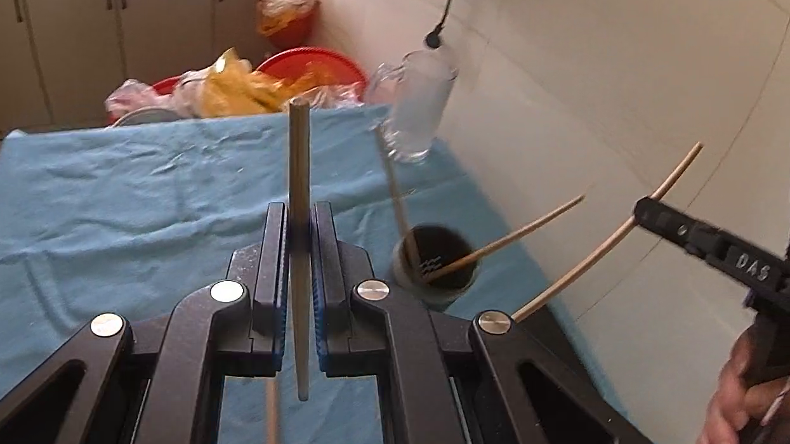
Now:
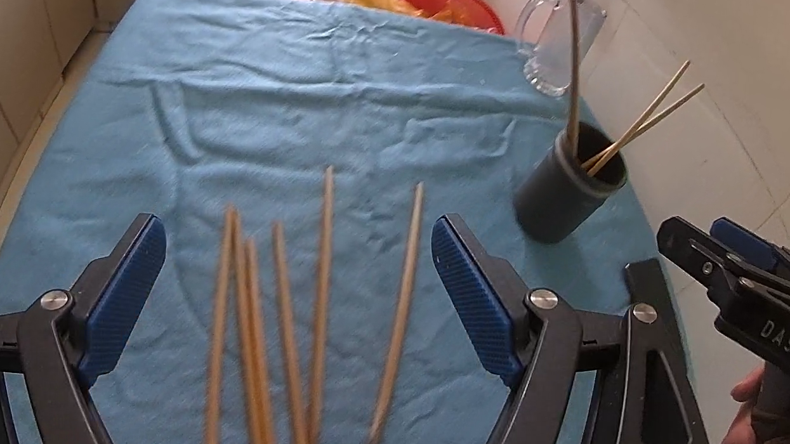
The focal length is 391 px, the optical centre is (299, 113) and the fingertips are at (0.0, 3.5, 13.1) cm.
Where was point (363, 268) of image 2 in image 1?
[232, 402]
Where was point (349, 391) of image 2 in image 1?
out of view
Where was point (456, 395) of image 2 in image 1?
out of view
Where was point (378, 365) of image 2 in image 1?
out of view
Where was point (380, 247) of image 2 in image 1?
[242, 382]
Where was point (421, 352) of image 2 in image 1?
out of view
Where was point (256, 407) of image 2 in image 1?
out of view
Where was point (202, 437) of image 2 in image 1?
out of view
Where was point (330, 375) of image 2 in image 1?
out of view
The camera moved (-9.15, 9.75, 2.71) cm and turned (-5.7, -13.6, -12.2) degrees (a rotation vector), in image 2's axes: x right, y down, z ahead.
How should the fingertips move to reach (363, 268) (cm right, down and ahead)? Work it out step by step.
Same point in image 1: (232, 402)
Lens distortion: too large to triangulate
Estimated depth ~ 28.5 cm
Right of the camera ~ 5.0 cm
Down from the camera ~ 12.1 cm
From the fingertips = (right, down, depth) - fingertips = (5.0, 12.1, 28.5) - (0.0, 3.5, 13.1) = (5.0, 8.6, 15.4) cm
If I closed now, would that point be between the fingertips? no
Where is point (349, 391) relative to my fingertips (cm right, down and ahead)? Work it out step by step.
Same point in image 1: out of view, so can't triangulate
Estimated depth ~ 21.4 cm
Right of the camera ~ 3.4 cm
Down from the camera ~ 18.8 cm
From the fingertips = (right, down, depth) - fingertips = (3.4, 18.8, 21.4) - (0.0, 3.5, 13.1) = (3.4, 15.3, 8.3) cm
If I closed now, would that point be between the fingertips? no
